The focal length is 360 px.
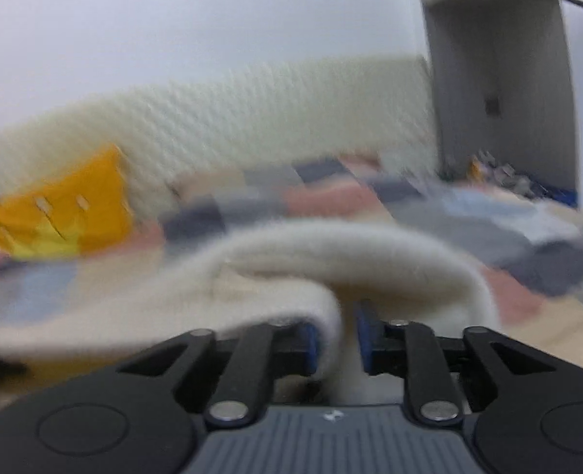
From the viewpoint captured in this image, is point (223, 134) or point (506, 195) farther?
point (223, 134)

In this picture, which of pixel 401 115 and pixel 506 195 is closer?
pixel 506 195

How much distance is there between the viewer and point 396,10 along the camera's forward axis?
1.195 meters

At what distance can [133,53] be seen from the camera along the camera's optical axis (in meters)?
1.093

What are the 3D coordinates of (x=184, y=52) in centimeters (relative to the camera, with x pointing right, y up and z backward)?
(-39.8, 64.3, -112.2)

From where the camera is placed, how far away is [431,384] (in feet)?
0.206

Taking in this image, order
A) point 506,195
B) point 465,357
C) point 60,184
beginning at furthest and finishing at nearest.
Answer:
point 60,184, point 506,195, point 465,357

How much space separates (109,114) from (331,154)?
0.768 meters

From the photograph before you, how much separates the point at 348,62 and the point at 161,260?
0.890m

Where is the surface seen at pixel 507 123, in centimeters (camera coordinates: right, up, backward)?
(89.4, 47.6, -125.7)

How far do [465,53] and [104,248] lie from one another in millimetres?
1458

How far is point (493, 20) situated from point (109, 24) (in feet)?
5.079

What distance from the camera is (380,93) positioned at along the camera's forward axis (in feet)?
3.828

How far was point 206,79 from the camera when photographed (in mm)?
1080

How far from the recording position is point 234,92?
43.33 inches

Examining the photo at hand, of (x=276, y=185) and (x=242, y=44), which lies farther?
(x=242, y=44)

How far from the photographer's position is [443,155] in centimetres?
125.8

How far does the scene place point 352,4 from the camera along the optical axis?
1.167 meters

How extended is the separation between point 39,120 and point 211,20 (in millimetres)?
719

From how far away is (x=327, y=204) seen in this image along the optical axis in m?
0.866

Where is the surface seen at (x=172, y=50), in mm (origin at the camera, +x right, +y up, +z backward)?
(-444, 650, -1114)

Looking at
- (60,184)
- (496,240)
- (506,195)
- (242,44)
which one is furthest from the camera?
(242,44)

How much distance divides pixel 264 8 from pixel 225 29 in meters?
0.163
